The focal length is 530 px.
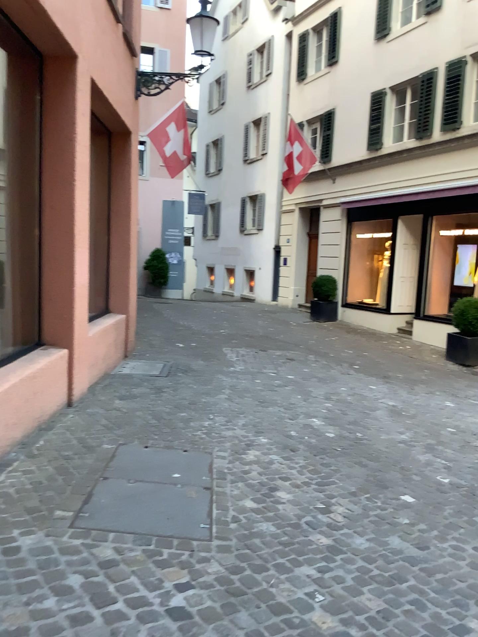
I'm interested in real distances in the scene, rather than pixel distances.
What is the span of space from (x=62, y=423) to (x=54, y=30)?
3.10 metres

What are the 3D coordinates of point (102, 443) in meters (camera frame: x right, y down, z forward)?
(-1.01, 0.97, 3.94)

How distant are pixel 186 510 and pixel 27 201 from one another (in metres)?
3.19

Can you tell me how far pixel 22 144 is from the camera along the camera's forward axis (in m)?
4.66

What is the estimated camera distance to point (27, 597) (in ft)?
6.70

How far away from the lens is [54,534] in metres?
2.53

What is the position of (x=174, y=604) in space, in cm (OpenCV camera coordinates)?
(-25, 117, 212)

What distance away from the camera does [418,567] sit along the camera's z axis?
2668mm

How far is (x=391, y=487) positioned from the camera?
12.2 feet

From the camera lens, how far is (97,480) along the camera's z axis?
3244 millimetres

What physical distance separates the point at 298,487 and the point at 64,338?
2.53m

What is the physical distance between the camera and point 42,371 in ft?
13.8

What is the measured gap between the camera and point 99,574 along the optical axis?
2.26 meters

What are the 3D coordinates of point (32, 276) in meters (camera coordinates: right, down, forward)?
(-1.88, -0.32, 4.84)

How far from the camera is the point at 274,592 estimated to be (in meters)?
2.29

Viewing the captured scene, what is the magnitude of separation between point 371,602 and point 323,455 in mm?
1918

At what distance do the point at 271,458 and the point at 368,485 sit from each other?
0.75m
